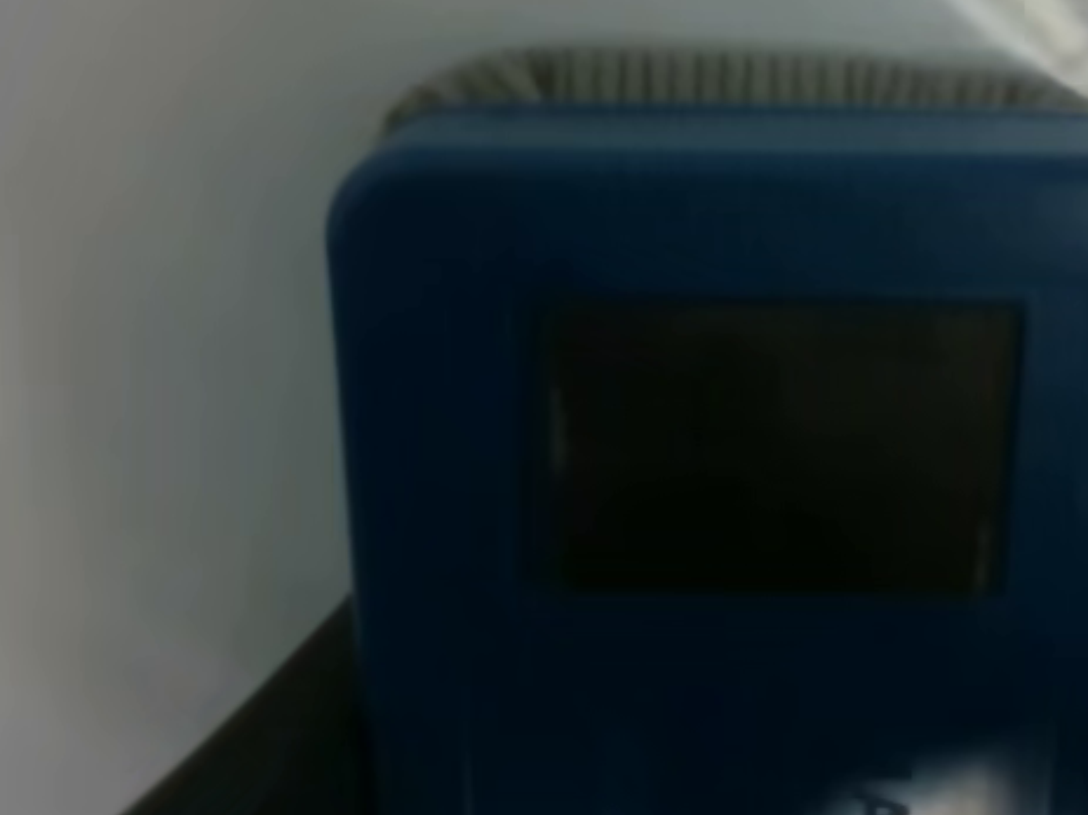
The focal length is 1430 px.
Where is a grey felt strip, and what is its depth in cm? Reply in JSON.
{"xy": [748, 78], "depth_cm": 11.0}
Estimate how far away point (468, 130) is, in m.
0.093
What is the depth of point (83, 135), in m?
0.109
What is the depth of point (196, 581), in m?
0.123
